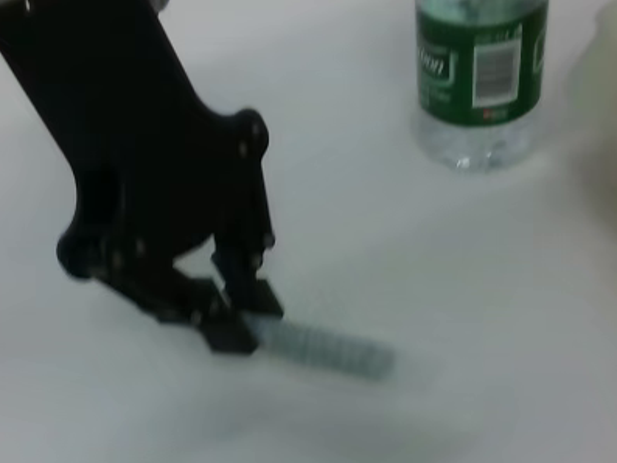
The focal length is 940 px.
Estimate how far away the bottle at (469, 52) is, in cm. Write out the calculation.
Real size ≈ 5.5 cm
Edge pixels: (418, 52), (543, 52)
Size in the image = 543 - 418 = 125 px
Distance from the camera = focal length × real size / size in the image = 940 × 5.5 / 125 = 41.4 cm
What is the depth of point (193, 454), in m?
0.372
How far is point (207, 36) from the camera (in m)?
0.585
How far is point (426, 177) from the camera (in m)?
0.469
